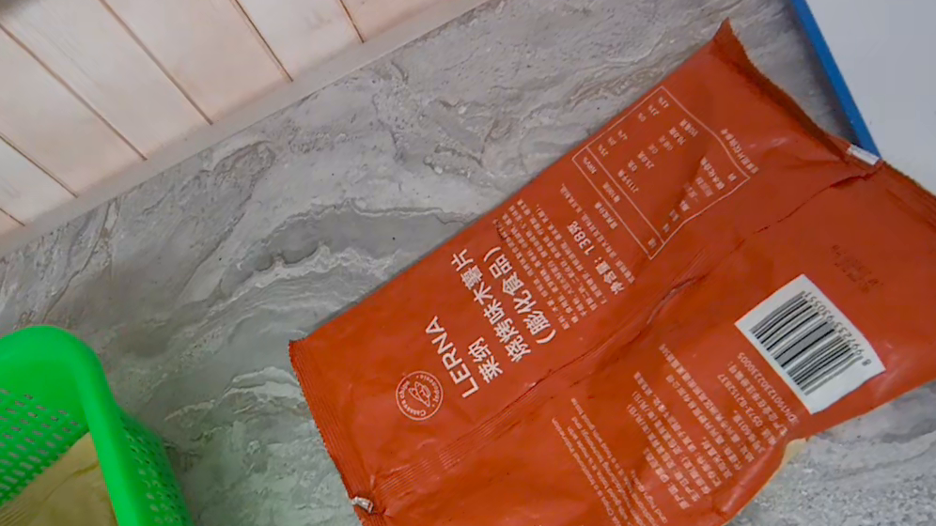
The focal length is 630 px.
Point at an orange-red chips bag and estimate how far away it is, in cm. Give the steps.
Location: (719, 285)
Endpoints: (355, 508), (894, 170)
Size in pixels = sqrt((894 - 355)^2 + (508 - 170)^2) = 636 px
Actual size ≈ 29.1 cm
Distance from the camera = focal length * actual size / size in pixels = 630 * 29.1 / 636 = 28.8 cm
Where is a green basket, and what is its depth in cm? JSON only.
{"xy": [17, 407], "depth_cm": 37.8}
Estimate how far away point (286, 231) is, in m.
0.43
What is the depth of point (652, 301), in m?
0.31
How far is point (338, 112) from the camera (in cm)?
44.2
